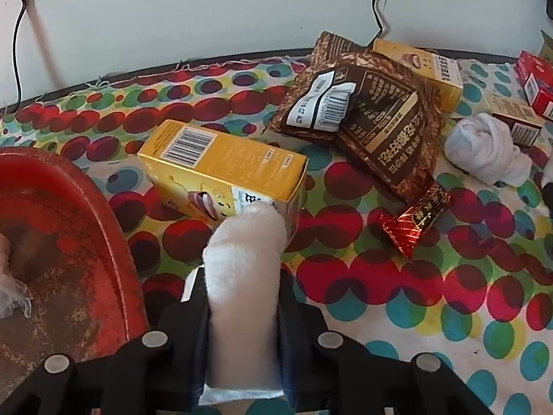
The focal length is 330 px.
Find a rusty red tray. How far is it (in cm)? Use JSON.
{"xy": [99, 206], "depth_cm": 16.6}
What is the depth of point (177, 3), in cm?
27.9
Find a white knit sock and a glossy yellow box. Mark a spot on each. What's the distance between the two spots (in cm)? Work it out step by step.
White knit sock: pixel (243, 275), depth ~ 9.7 cm
Glossy yellow box: pixel (225, 169), depth ~ 15.9 cm
Difference across the image ~ 3.7 cm
Depth difference = 15.9 - 9.7 = 6.2 cm
Total distance = sqrt(difference across the image**2 + depth difference**2) = sqrt(3.7**2 + 6.2**2) = 7.2 cm
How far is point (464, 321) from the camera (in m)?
0.141
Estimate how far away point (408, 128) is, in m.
0.185
